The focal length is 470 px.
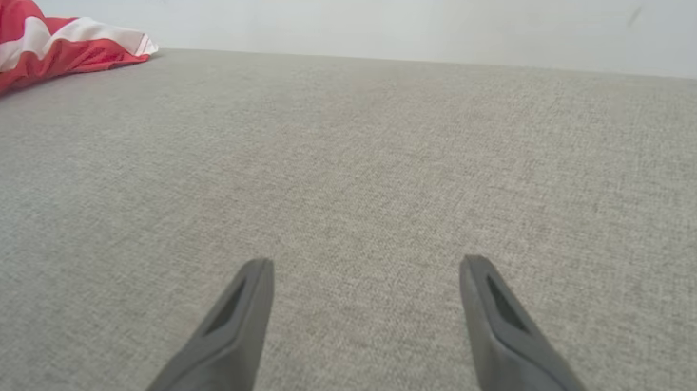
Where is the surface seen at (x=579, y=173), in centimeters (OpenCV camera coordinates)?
(8.6, -0.9, 17.0)

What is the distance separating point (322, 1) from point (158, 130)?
0.370 meters

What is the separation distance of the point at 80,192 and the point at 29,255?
1.67 inches

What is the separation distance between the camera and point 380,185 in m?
0.182

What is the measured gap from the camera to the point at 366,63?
32.8cm

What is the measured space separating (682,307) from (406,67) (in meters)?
0.227

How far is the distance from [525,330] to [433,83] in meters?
0.208

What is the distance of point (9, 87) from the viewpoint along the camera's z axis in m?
0.404

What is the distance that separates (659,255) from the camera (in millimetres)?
127

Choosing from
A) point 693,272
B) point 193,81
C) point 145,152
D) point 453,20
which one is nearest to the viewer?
point 693,272

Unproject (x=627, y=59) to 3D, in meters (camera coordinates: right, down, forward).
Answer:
(0.255, -0.125, 0.425)

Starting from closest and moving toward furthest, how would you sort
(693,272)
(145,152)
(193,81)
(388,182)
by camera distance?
(693,272), (388,182), (145,152), (193,81)

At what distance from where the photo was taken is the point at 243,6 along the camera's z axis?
641 millimetres

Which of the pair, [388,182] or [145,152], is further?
[145,152]

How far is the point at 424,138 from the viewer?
0.212 metres

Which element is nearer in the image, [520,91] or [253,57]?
[520,91]

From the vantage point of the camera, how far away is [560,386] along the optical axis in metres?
0.069

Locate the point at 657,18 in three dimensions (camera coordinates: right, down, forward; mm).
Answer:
(265, -153, 399)

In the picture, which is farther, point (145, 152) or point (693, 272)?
point (145, 152)

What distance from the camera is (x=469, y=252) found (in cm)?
14.1

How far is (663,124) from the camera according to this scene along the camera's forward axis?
19.7 centimetres

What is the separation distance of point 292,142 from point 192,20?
562 mm

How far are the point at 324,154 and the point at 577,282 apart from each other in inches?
4.80
